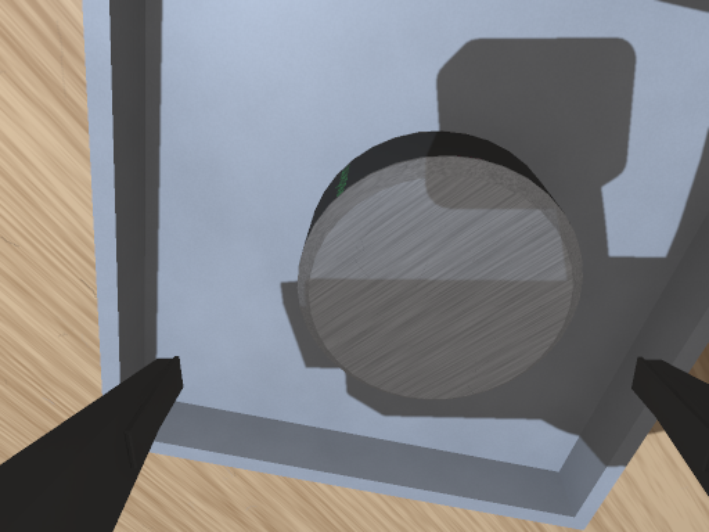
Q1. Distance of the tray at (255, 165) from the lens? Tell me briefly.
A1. The estimated depth of the tray at (255, 165) from the camera is 174 mm.

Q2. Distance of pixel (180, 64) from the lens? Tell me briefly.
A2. The estimated depth of pixel (180, 64) from the camera is 160 mm.

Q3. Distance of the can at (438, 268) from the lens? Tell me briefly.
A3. The estimated depth of the can at (438, 268) from the camera is 149 mm.

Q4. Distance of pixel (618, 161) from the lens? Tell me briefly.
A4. The estimated depth of pixel (618, 161) from the camera is 167 mm.

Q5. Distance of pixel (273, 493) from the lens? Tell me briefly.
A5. The estimated depth of pixel (273, 493) from the camera is 258 mm.

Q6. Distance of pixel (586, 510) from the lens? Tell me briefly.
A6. The estimated depth of pixel (586, 510) from the camera is 214 mm.

